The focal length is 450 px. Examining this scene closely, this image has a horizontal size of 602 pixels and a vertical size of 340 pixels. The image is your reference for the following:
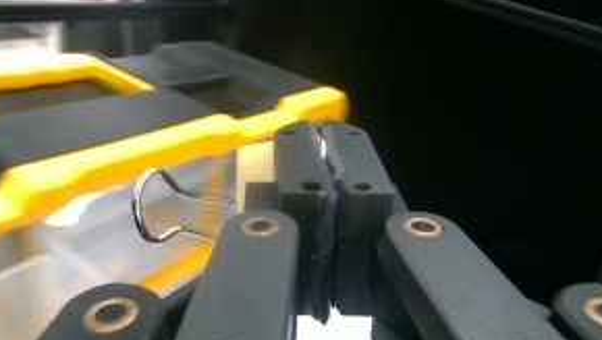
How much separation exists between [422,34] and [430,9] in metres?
0.067

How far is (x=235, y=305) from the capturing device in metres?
0.061

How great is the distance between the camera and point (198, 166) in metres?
0.259

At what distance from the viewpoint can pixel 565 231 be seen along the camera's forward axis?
4.041ft

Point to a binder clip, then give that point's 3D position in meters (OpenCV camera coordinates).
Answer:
[158,204], at (-0.080, 0.019, 0.249)

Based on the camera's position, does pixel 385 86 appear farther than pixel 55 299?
Yes

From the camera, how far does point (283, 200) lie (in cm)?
9.0

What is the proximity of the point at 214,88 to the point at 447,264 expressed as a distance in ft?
0.943

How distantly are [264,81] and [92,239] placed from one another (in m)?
0.191

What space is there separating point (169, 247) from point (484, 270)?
0.246 metres

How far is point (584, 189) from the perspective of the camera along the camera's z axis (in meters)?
1.182

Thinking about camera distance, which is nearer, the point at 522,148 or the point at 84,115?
the point at 84,115

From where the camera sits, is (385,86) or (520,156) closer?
(520,156)

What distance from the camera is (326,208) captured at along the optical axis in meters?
0.091

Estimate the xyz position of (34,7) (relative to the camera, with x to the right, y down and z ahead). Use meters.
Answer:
(-0.701, -0.428, 1.173)

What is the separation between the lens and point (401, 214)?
8.6 centimetres

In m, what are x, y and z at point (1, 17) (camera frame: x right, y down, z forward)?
(-0.748, -0.380, 1.108)

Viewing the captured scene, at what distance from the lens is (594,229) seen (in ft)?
3.906
